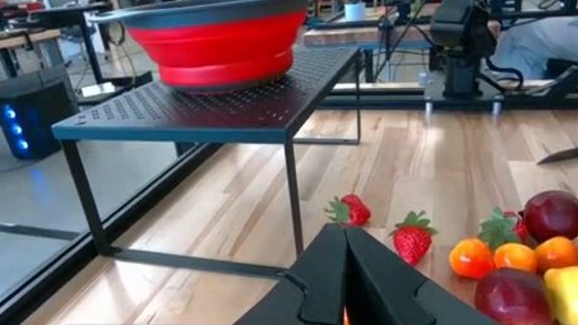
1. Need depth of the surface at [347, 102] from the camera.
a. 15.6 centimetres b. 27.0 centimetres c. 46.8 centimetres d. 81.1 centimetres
d
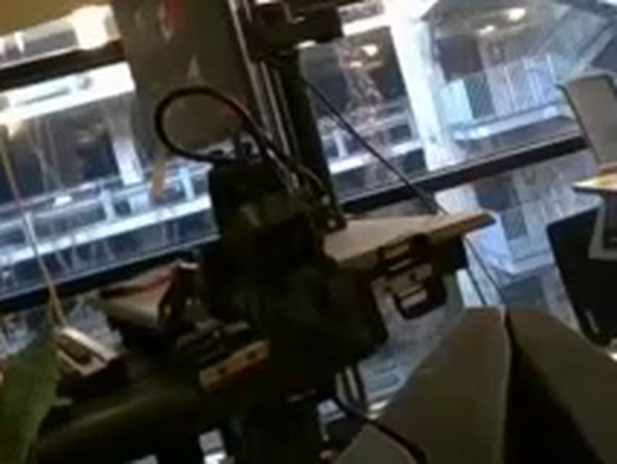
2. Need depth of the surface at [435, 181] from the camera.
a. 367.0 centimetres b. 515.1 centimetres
a
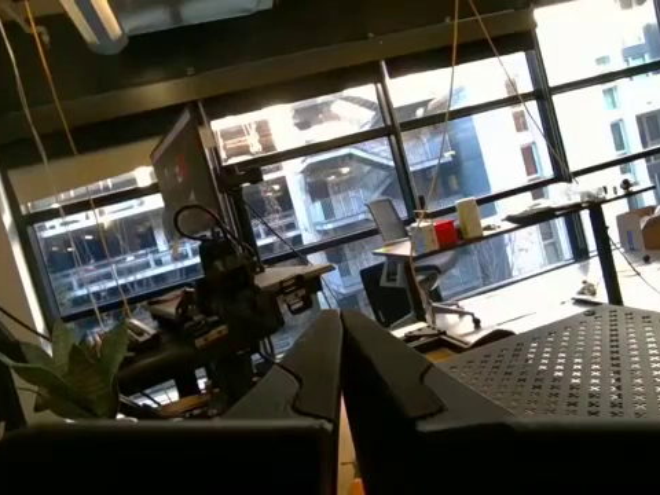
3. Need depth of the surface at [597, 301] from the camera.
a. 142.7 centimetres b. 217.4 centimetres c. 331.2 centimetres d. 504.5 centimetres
c
